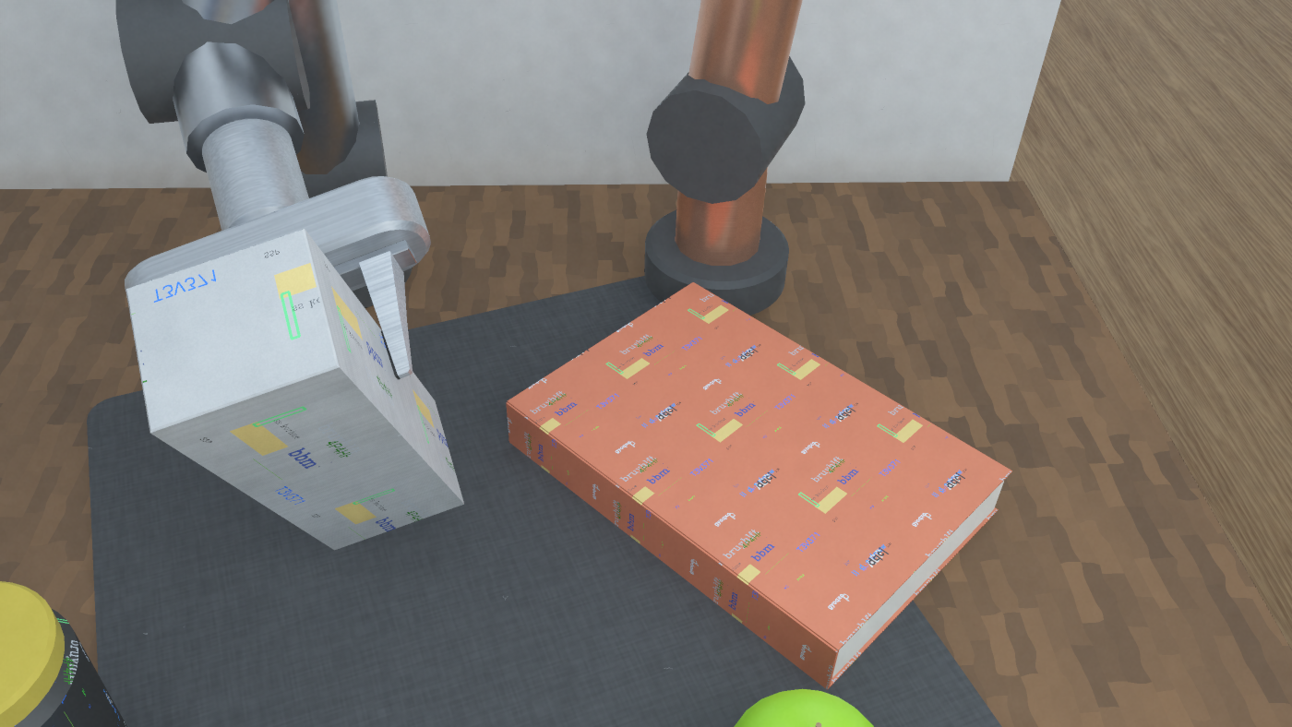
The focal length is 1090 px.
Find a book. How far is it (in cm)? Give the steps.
Location: (759, 473)
Edge pixels: (607, 337), (925, 585)
Size in the image = √((925 − 607)² + (585 − 337)²) = 403 px
Physical size ≈ 24.8 cm
Distance = focal length × physical size ÷ size in the image = 1090 × 24.8 ÷ 403 = 67.1 cm
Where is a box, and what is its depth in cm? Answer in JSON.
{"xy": [290, 392], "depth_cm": 41.7}
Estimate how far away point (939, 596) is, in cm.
60.8
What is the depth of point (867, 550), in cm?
58.3
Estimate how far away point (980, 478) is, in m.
0.624
